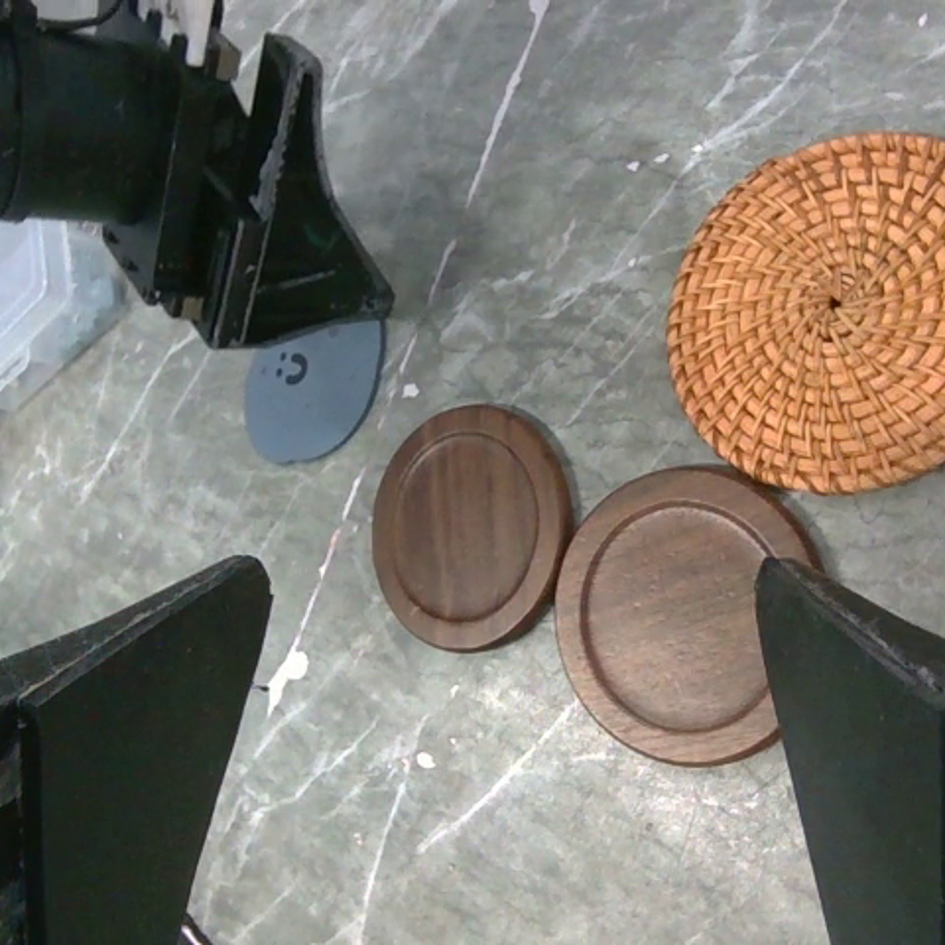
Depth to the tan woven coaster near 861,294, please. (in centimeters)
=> 24 cm
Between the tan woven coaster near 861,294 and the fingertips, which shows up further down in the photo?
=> the fingertips
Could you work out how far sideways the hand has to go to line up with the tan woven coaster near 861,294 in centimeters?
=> right by 10 cm
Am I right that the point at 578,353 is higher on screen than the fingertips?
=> yes
